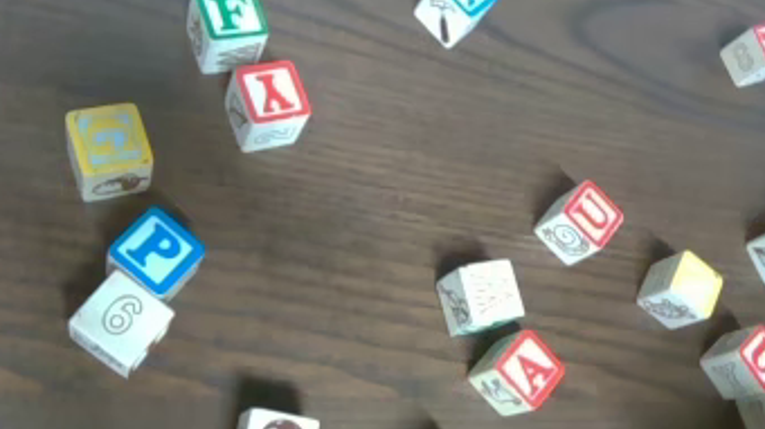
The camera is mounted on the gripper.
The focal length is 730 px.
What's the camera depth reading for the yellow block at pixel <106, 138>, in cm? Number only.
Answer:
31.1
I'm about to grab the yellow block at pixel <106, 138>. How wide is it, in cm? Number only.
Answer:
3.1
